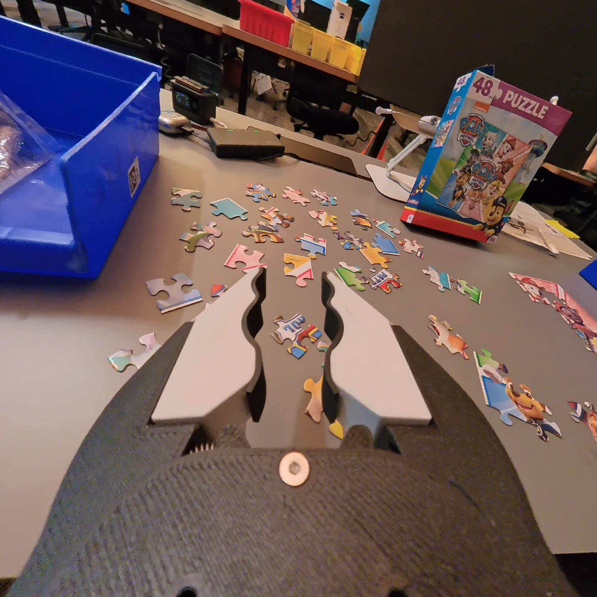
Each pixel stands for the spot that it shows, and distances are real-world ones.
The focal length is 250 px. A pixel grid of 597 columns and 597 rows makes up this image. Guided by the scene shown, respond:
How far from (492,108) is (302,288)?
39.8 centimetres

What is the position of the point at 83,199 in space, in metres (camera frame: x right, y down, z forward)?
(-0.142, -0.066, 0.165)

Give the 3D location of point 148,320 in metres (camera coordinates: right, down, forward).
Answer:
(-0.121, 0.018, 0.202)

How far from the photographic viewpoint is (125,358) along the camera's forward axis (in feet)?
0.585

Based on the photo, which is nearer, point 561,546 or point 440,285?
point 561,546

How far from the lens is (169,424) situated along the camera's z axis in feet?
0.204

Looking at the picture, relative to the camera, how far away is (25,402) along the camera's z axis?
0.147 metres

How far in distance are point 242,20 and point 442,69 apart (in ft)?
4.687

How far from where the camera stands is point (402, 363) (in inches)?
3.10

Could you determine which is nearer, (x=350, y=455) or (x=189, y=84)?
(x=350, y=455)

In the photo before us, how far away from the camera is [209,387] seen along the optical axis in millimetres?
71

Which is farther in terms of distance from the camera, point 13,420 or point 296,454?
point 13,420

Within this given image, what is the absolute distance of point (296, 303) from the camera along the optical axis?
259mm

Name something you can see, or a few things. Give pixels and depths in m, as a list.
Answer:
- black power brick (245, 143): 0.433 m
- grey table (398, 311): 0.295 m
- puzzle box (484, 155): 0.395 m
- blue bin (97, 129): 0.172 m

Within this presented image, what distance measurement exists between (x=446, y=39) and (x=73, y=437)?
0.627 metres

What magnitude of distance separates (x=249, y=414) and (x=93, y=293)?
0.668 ft

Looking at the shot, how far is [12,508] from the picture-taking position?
121 mm

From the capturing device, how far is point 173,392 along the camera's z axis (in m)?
0.069
